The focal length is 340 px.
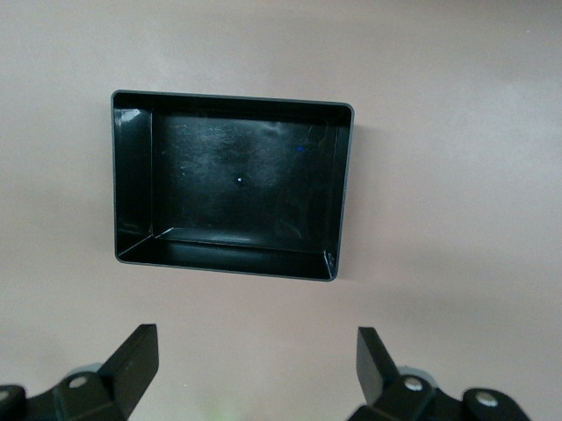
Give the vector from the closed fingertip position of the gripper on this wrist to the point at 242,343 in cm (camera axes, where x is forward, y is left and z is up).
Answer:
(44.0, 6.1, -17.5)

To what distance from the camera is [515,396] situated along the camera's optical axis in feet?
1.907

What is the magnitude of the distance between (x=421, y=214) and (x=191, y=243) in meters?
0.381

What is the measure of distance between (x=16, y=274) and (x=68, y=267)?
10.5cm

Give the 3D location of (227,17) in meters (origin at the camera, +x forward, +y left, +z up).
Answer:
(0.512, 0.084, 0.295)

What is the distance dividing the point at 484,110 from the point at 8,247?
0.833 metres

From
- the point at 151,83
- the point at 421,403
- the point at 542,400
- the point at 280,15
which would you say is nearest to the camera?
the point at 421,403

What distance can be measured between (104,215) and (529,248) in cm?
70.7

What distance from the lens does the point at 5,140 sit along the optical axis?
573mm

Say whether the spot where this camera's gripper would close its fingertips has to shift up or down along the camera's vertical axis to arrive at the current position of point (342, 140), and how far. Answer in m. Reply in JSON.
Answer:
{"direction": "up", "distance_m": 0.162}

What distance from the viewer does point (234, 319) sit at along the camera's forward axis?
598 millimetres

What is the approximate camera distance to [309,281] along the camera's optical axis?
57.6 centimetres

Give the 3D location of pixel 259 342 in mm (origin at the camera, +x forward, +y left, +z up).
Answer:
(601, 42, -232)

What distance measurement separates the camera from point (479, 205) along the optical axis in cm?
53.1

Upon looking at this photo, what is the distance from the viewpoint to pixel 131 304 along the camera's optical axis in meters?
0.608

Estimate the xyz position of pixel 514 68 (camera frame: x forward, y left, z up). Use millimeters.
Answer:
(494, -339, 210)

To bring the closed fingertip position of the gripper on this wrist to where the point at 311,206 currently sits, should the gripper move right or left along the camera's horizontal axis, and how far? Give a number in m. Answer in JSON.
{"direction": "right", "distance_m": 0.056}

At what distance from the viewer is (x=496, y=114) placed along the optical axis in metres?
0.506

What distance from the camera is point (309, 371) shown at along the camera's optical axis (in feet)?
1.979

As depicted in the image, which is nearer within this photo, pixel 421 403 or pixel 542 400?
pixel 421 403

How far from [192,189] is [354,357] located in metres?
0.403

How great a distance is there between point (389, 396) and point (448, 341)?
22.04 inches

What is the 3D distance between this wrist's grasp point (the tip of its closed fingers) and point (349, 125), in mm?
336

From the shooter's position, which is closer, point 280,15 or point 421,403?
point 421,403

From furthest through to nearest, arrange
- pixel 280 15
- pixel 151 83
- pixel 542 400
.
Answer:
pixel 542 400 → pixel 151 83 → pixel 280 15

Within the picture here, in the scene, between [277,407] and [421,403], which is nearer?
[421,403]

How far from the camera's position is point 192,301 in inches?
23.54
